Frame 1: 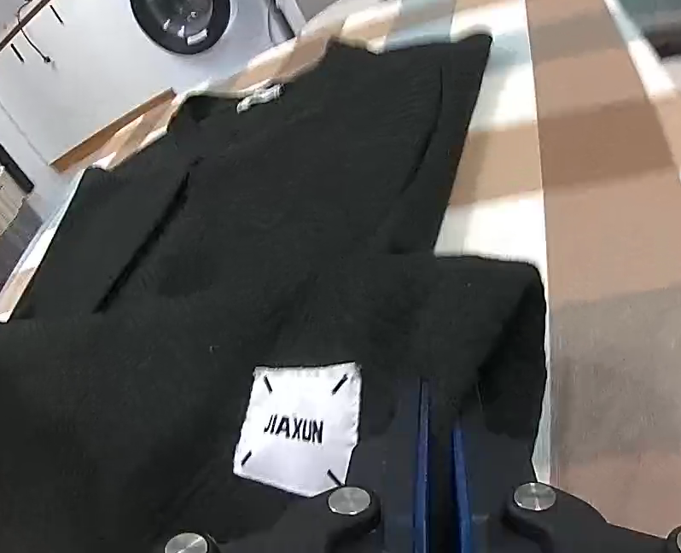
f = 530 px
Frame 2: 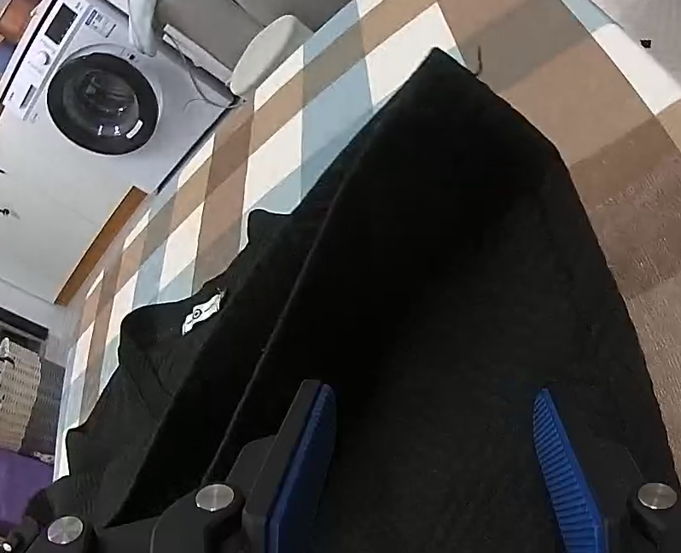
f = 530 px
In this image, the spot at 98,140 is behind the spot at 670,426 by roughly 1923 mm.
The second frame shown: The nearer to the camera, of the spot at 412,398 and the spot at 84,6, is the spot at 412,398.
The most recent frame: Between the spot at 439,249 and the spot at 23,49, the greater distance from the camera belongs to the spot at 23,49.
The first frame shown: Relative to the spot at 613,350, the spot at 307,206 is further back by 127 mm.
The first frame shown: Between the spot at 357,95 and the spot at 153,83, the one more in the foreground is the spot at 357,95.
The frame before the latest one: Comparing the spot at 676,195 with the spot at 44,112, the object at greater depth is the spot at 44,112.
